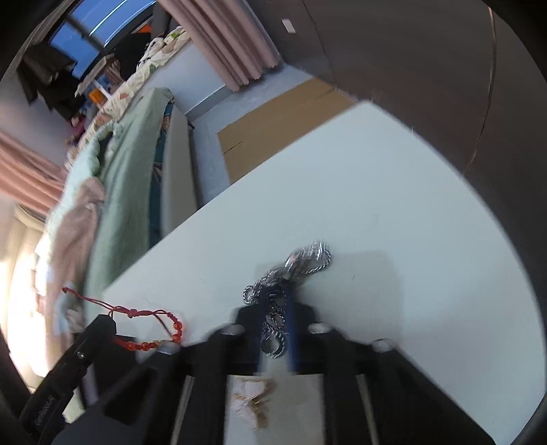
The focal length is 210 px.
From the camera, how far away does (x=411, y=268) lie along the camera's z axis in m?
0.10

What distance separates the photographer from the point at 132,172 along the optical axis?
490 mm

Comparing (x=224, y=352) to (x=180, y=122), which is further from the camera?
(x=180, y=122)

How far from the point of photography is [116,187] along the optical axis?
435mm

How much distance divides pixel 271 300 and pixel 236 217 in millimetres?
81

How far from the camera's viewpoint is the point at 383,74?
47.1cm

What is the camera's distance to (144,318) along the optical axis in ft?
0.61

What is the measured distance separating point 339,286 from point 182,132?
124.4 centimetres

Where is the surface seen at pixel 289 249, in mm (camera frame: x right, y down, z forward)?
(11, 10, 143)

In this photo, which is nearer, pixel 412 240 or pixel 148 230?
pixel 412 240

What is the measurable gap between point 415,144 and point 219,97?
1.62m

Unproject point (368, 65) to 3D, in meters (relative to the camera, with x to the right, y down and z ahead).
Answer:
(0.336, -0.596, 0.503)

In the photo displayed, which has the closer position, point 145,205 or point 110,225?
point 110,225

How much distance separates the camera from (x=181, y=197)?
68.8cm

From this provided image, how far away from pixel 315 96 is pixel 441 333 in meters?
1.12

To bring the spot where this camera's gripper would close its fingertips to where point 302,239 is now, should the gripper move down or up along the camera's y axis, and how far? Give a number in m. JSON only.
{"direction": "up", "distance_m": 0.033}

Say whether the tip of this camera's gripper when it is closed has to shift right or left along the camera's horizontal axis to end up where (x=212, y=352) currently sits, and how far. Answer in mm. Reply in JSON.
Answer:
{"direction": "left", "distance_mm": 24}

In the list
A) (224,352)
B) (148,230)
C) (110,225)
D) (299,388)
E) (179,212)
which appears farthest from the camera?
(179,212)

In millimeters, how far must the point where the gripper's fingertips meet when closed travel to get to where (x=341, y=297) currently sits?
41

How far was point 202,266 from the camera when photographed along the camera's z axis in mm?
172

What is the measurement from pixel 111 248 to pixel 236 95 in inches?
55.49

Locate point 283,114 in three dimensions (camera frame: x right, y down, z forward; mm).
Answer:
(53, -604, 937)

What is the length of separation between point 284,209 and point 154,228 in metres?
0.46

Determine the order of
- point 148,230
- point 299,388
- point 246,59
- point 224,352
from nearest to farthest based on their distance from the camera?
point 224,352
point 299,388
point 148,230
point 246,59

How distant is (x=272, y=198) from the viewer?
0.544 feet

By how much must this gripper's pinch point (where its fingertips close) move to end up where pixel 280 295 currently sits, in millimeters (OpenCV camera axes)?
(3, 0, -6)

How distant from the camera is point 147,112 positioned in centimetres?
72.8
